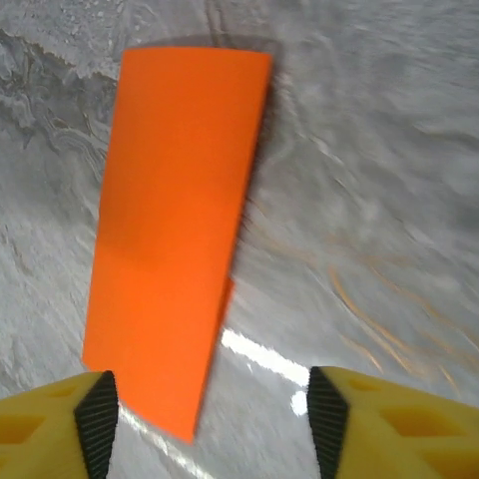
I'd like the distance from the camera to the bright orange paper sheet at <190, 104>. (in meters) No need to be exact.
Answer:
0.18
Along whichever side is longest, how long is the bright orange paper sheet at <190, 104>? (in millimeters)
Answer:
196
